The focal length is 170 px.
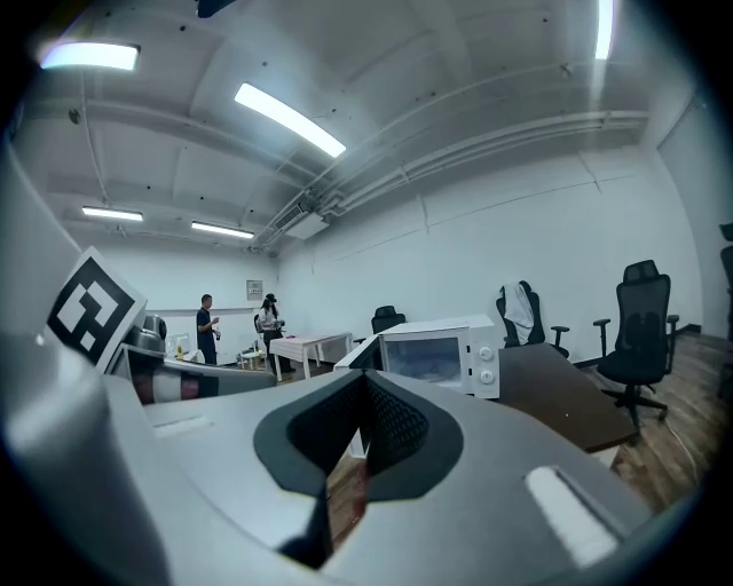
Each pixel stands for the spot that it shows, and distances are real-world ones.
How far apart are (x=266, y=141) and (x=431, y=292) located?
9.991 ft

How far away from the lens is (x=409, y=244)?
242.7 centimetres

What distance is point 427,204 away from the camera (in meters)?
2.273

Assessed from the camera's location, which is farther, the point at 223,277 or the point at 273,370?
the point at 223,277

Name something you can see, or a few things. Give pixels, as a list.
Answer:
- microwave (441, 355)

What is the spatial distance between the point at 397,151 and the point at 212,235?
4.328m

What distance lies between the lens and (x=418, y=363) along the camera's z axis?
76.5 cm

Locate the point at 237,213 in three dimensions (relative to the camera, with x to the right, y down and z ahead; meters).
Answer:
(-2.700, -1.565, 2.966)

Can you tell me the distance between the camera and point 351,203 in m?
2.536

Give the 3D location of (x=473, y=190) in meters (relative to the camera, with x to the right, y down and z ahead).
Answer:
(1.389, -1.279, 1.885)

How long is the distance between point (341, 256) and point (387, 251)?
0.989m

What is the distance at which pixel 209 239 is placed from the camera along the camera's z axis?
329.3 centimetres

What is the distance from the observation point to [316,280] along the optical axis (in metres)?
3.653

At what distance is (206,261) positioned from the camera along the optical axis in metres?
3.362

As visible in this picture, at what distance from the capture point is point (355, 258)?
119.03 inches

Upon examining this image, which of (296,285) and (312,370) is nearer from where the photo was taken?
(312,370)

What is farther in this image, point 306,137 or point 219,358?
point 219,358

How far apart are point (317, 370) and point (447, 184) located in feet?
12.265
